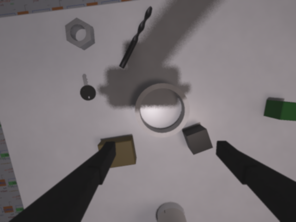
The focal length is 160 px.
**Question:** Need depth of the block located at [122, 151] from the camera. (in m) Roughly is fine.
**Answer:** It's roughly 0.27 meters from the lens.

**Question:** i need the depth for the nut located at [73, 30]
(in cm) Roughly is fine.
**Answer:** The depth is 25 centimeters.

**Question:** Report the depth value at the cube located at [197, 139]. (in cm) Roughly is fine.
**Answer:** I'd say 26 centimeters.

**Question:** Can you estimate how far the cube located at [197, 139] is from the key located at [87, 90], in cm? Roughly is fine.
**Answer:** Roughly 21 centimeters in a straight line.

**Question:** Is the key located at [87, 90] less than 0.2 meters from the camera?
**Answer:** No.

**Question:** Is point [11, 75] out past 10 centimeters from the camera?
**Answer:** Yes.

